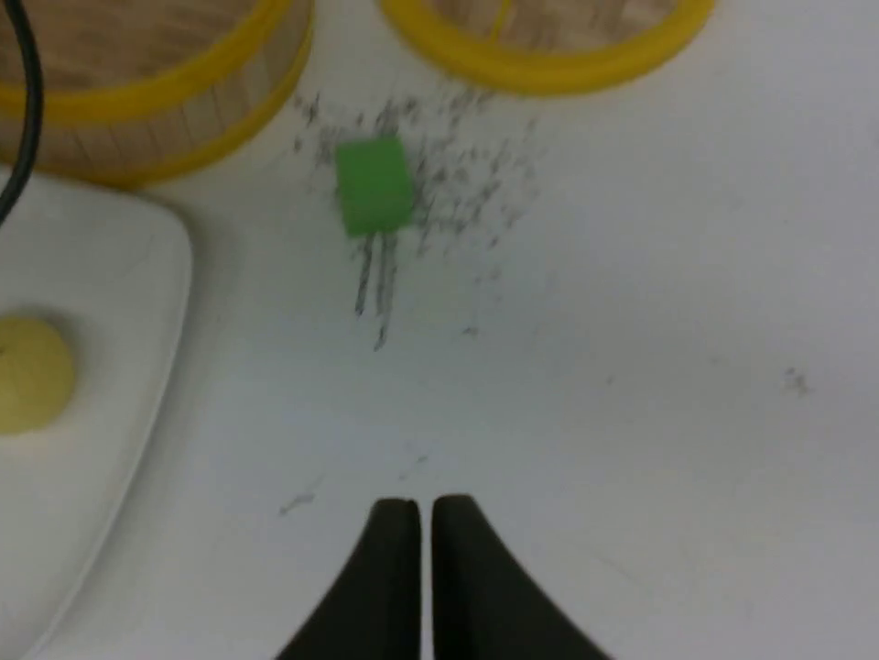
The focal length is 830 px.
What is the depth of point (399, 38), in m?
0.48
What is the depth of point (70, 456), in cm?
39.7
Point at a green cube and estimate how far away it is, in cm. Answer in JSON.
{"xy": [375, 189], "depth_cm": 40.9}
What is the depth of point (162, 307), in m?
0.42
